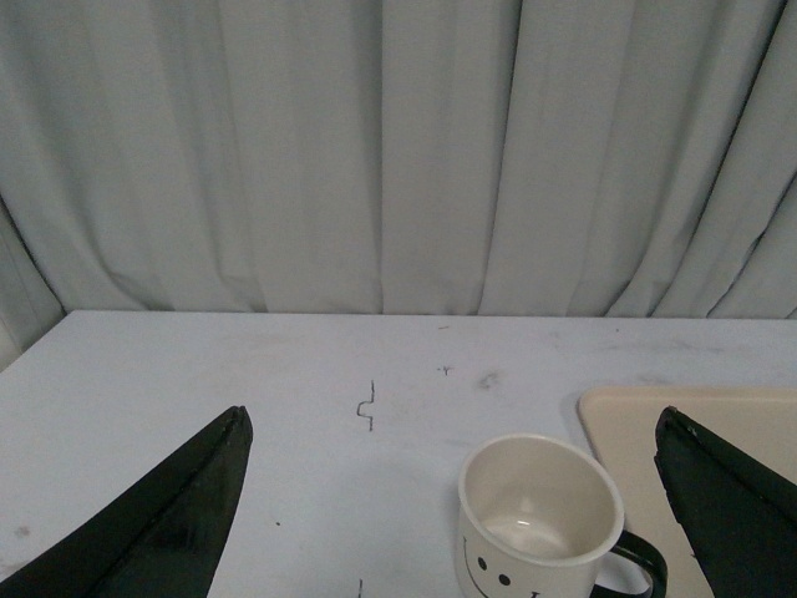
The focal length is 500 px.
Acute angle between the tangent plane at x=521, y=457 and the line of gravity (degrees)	0°
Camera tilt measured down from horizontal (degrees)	30°
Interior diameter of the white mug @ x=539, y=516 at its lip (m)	0.087 m
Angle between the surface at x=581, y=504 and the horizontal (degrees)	89°
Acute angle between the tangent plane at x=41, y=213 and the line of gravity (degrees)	8°
